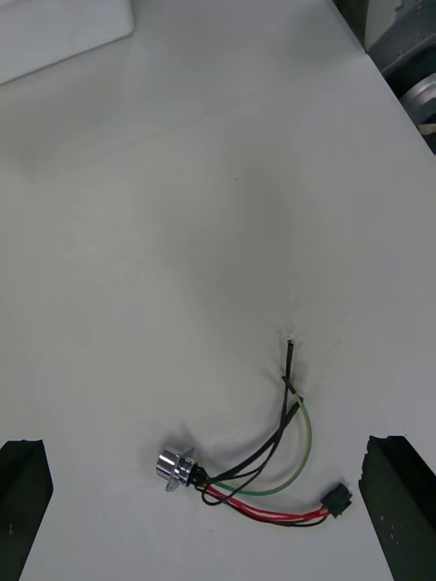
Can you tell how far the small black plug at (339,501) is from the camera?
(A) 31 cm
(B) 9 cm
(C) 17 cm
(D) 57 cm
A
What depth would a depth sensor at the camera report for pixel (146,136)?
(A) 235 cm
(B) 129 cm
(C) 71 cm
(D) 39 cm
D
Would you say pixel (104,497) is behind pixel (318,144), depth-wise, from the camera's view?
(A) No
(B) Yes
A
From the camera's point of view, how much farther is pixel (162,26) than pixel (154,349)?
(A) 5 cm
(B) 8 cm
B
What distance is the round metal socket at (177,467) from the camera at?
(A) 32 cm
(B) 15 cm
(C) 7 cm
A
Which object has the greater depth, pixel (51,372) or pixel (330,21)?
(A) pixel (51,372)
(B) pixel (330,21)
B
